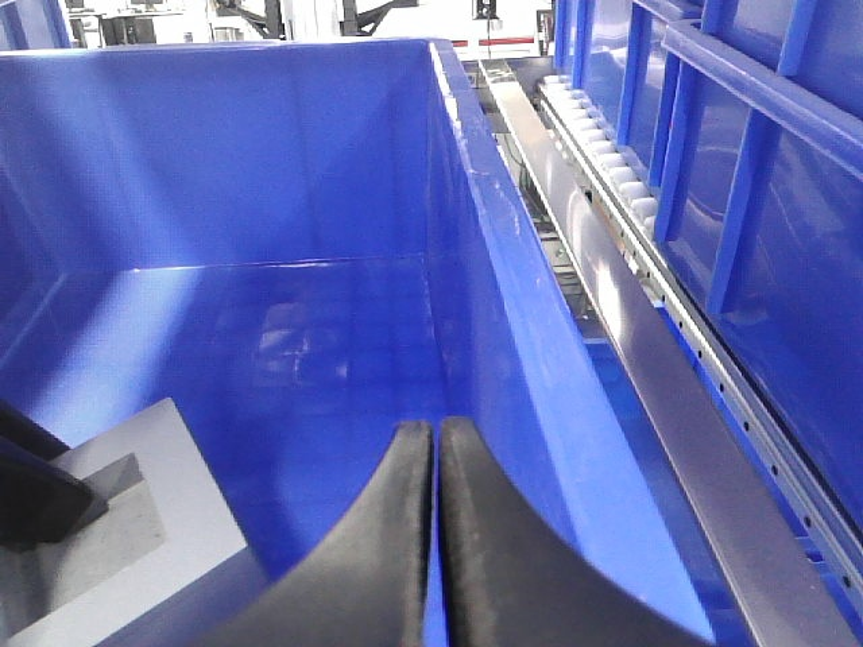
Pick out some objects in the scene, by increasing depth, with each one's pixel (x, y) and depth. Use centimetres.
gray box: [169, 560], 21.4 cm
blue plastic bin: [816, 43], 35.1 cm
blue plastic bin: [759, 219], 40.6 cm
blue plastic bin: [310, 251], 54.2 cm
blue plastic bin: [619, 59], 70.6 cm
blue plastic bin: [24, 24], 72.9 cm
blue plastic bin: [564, 27], 90.6 cm

